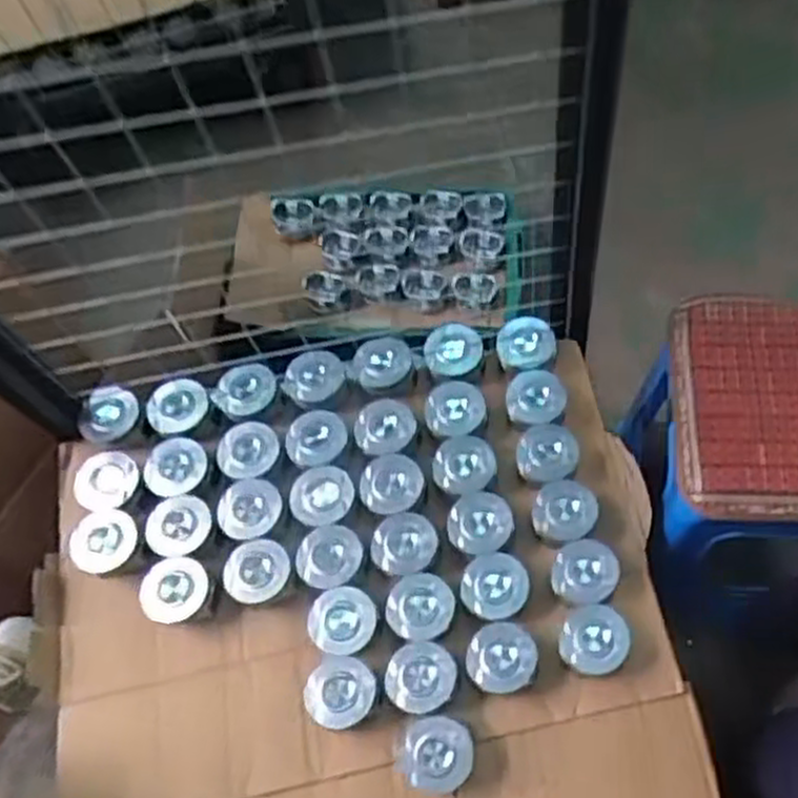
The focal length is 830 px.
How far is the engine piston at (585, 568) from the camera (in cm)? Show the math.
Opposite edges: (550, 573), (620, 573)
Physical size ≈ 8.1 cm
Size in pixels = 620 − 550 = 70 px
Distance = focal length × physical size ÷ size in pixels = 830 × 8.1 ÷ 70 = 96.0 cm
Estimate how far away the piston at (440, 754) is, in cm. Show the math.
Opposite edges: (435, 715), (435, 795)
Physical size ≈ 8.6 cm
Size in pixels = 795 − 715 = 80 px
Distance = focal length × physical size ÷ size in pixels = 830 × 8.6 ÷ 80 = 89.2 cm
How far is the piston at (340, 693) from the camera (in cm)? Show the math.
Opposite edges: (302, 693), (377, 693)
Physical size ≈ 8.2 cm
Size in pixels = 377 − 302 = 75 px
Distance = focal length × physical size ÷ size in pixels = 830 × 8.2 ÷ 75 = 90.7 cm
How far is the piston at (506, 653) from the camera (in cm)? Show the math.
Opposite edges: (465, 658), (538, 658)
Physical size ≈ 8.2 cm
Size in pixels = 538 − 465 = 73 px
Distance = focal length × physical size ÷ size in pixels = 830 × 8.2 ÷ 73 = 93.2 cm
